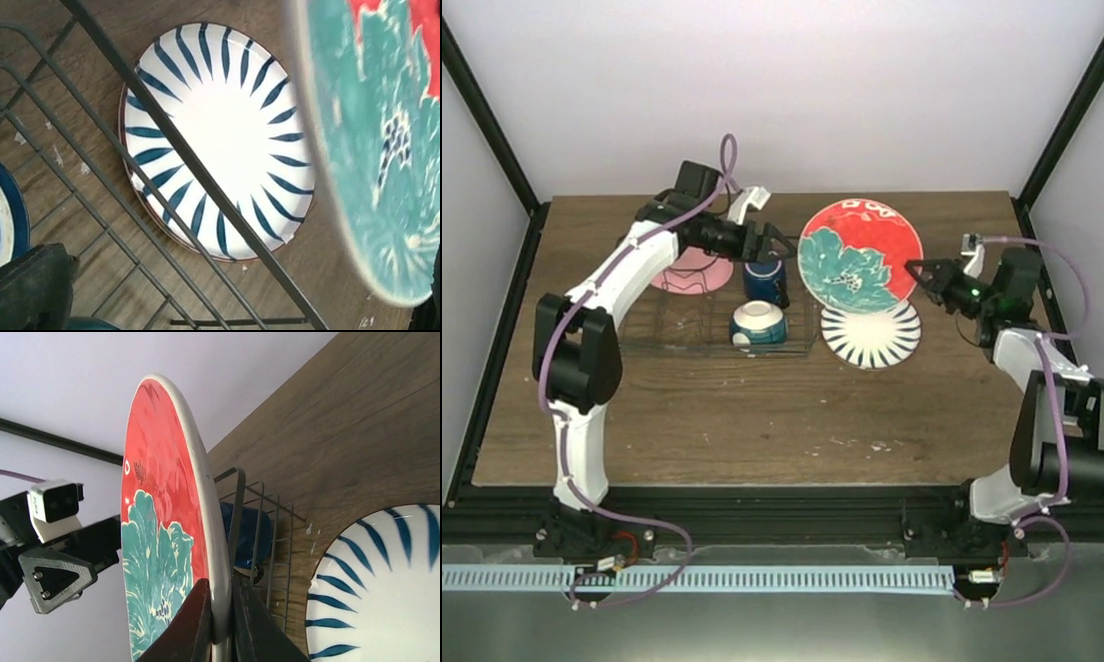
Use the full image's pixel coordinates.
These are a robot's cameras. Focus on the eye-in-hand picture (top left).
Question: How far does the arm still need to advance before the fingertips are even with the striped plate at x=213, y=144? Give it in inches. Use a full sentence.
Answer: Only counting the approach direction, the striped plate at x=213, y=144 is forward of the fingertip plane by 9.1 inches.

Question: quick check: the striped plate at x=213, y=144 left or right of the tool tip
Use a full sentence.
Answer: Horizontally, the striped plate at x=213, y=144 is offset from the gripper to the left.

